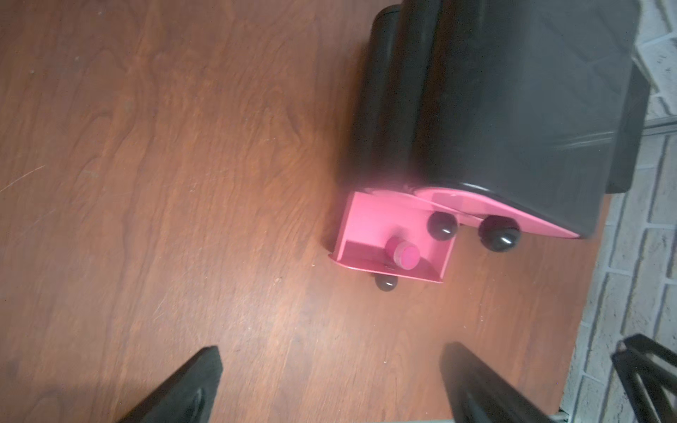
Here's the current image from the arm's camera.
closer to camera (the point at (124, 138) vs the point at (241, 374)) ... the point at (124, 138)
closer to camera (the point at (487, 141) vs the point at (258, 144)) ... the point at (487, 141)
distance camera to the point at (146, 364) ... 23.6 cm
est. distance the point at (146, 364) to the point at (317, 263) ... 19.6 cm
